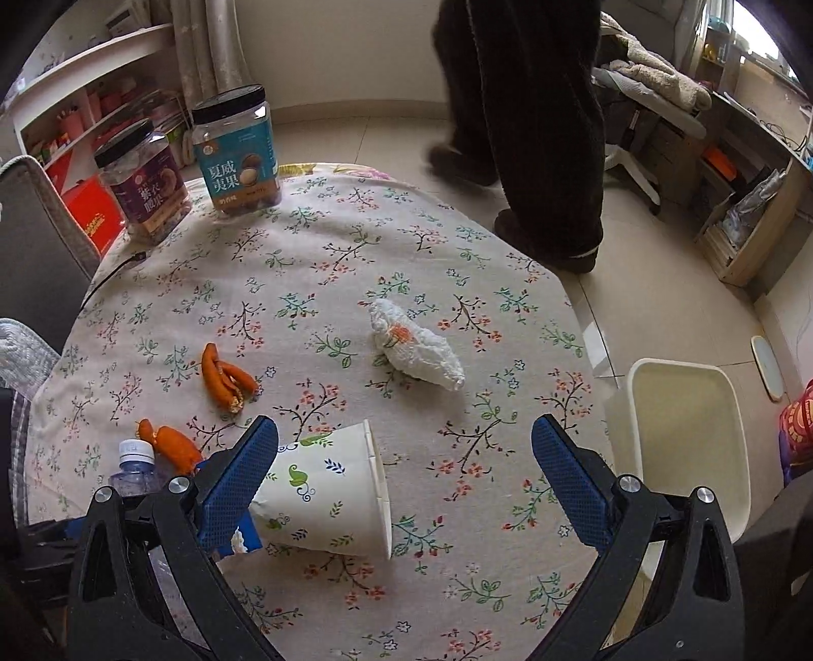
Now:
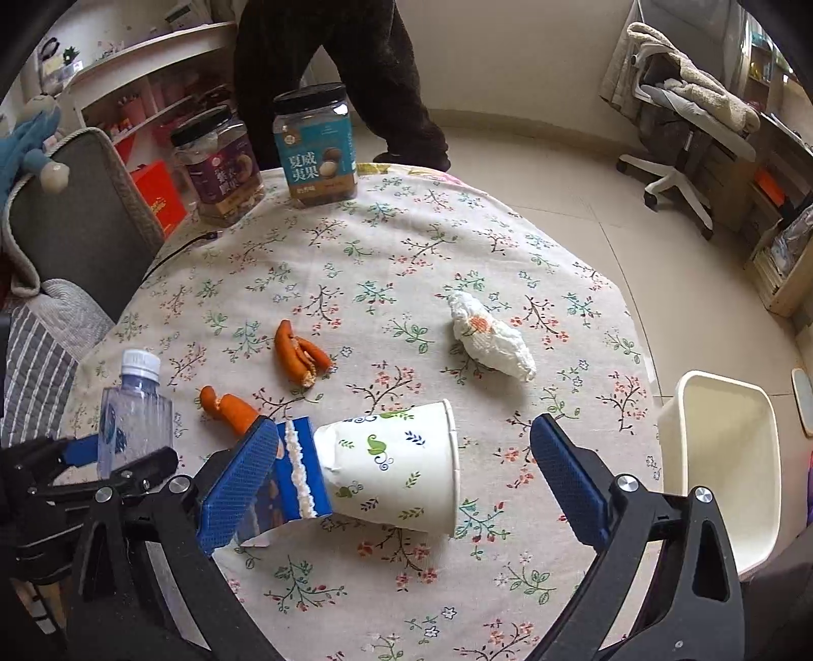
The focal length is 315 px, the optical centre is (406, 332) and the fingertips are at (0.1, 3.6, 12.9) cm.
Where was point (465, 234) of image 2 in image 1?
[389, 234]
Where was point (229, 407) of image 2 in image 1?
[166, 439]
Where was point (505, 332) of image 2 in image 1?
[428, 340]
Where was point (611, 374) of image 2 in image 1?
[551, 372]
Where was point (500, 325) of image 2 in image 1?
[423, 332]
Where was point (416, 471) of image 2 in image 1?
[338, 500]
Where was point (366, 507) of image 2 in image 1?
[297, 537]
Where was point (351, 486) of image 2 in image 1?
[278, 518]
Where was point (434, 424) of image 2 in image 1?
[353, 449]
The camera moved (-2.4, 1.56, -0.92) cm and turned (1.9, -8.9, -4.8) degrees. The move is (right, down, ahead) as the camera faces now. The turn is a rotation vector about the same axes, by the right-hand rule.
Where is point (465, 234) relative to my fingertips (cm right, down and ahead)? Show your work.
Match in image 1: (389, 234)
Lens distortion: too large to triangulate
Depth ≈ 32.4 cm
Right of the camera ≈ 6.4 cm
Down from the camera ≈ -10.6 cm
From the fingertips = (right, down, depth) - fingertips = (6.4, -10.6, 32.4) - (0.1, 3.6, 12.9) = (6.3, -14.2, 19.5) cm
Would closing now pinch that exact spot? no
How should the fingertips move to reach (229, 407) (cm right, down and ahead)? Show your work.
Match in image 1: (166, 439)
Lens distortion: too large to triangulate
Depth ≈ 20.4 cm
Right of the camera ≈ -13.2 cm
Down from the camera ≈ 5.6 cm
From the fingertips = (right, down, depth) - fingertips = (-13.2, 5.6, 20.4) - (0.1, 3.6, 12.9) = (-13.3, 2.0, 7.5) cm
Would closing now pinch that exact spot? no
